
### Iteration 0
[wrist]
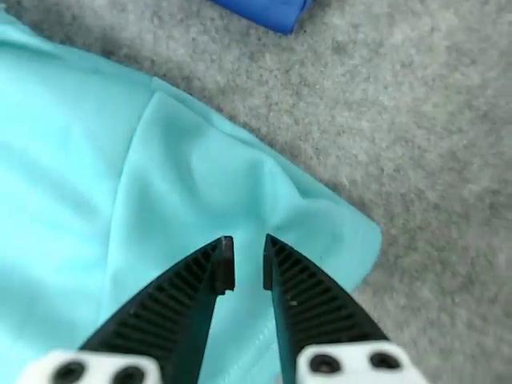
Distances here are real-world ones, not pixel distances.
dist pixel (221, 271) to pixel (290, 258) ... 0.9 in
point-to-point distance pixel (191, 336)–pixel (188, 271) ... 0.9 in
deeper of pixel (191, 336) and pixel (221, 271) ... pixel (221, 271)

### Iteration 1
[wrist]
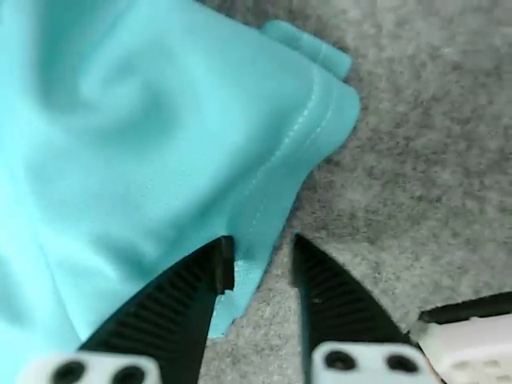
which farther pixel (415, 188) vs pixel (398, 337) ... pixel (415, 188)

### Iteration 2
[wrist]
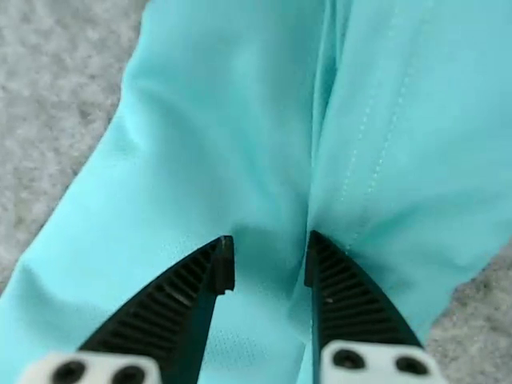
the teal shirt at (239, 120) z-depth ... 5.0 in
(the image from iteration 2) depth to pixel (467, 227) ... 4.7 in

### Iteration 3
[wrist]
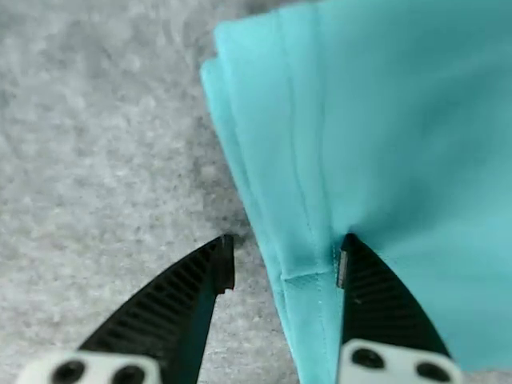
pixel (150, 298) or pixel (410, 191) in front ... pixel (150, 298)
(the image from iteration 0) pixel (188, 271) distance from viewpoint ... 4.4 in
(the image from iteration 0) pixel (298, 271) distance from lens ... 4.3 in
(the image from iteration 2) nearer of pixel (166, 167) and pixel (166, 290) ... pixel (166, 290)
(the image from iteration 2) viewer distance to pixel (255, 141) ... 5.0 in
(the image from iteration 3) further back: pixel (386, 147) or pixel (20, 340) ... pixel (20, 340)
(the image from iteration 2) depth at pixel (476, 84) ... 4.3 in
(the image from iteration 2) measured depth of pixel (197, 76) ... 5.1 in
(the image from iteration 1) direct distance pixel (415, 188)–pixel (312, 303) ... 2.1 in
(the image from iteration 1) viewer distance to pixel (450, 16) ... 4.0 in
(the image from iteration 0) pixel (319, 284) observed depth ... 4.0 in
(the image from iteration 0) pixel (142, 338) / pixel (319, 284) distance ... 1.9 in
